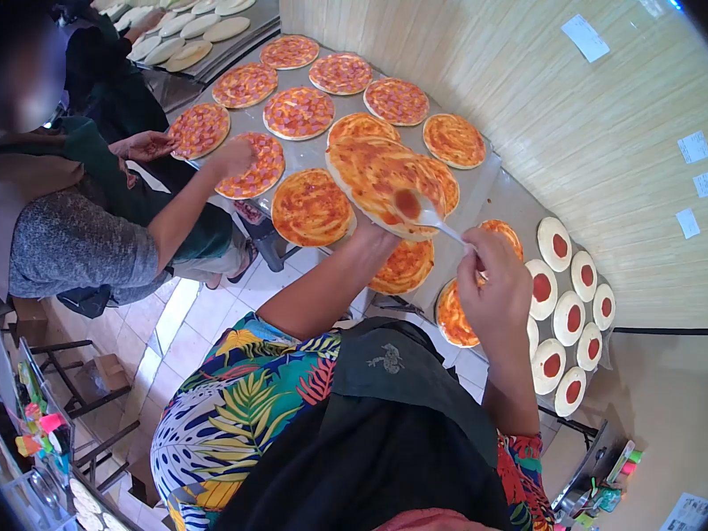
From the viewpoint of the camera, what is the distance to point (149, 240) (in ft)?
1.122

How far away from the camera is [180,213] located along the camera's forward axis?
0.389 metres

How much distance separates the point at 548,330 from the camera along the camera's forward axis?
733 millimetres

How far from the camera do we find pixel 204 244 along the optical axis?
69.0cm

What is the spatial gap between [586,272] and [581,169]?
446 millimetres

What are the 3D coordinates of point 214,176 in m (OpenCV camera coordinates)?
(-0.271, -0.176, 0.460)

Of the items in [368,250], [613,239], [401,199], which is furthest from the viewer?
[613,239]

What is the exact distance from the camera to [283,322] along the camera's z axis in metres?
0.338

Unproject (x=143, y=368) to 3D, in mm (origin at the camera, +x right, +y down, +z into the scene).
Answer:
(-1244, 583, 1155)

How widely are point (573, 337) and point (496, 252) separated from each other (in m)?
0.897

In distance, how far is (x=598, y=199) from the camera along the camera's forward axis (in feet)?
2.012

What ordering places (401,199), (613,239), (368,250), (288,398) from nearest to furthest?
(288,398) → (401,199) → (368,250) → (613,239)

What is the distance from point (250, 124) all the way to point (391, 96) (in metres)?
0.428

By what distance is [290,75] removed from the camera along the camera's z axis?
0.728 m

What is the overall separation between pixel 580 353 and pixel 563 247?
16.72 inches

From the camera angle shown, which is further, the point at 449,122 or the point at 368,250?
the point at 449,122

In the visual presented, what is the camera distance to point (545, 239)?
78.0 cm

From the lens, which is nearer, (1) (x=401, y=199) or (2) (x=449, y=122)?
(1) (x=401, y=199)

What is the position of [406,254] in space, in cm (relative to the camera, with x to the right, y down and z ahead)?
(12.5, -2.6, 64.2)

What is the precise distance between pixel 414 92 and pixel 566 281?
84.2 centimetres

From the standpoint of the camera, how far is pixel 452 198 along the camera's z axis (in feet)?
2.200

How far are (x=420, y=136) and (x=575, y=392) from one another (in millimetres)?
1117

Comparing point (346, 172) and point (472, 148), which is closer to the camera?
point (346, 172)
